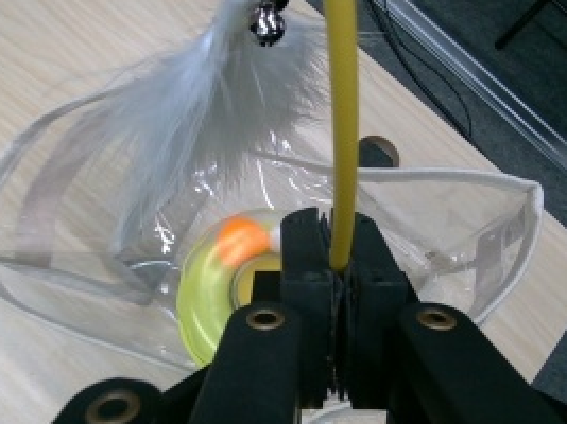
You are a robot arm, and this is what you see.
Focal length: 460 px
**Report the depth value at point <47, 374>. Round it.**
About 15 in.

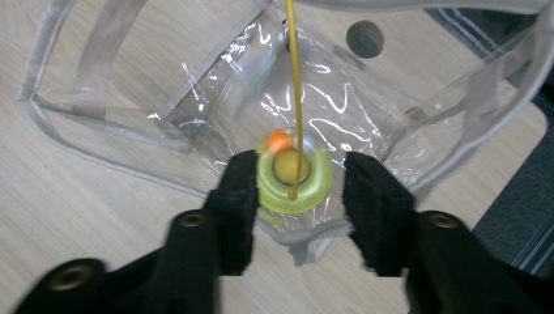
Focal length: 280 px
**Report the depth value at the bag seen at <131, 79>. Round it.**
About 13 in.

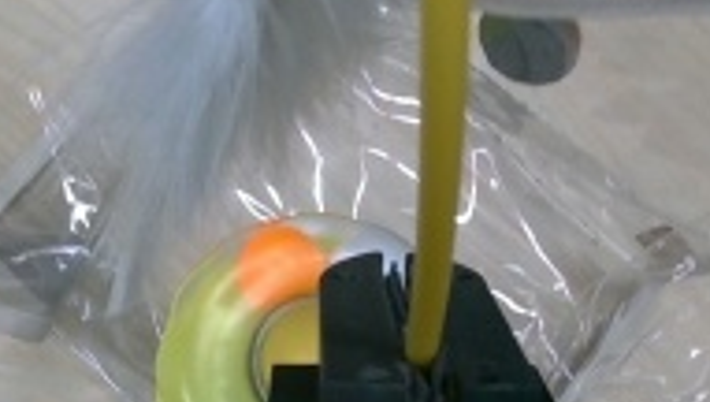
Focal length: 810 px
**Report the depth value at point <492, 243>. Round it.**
About 14 in.

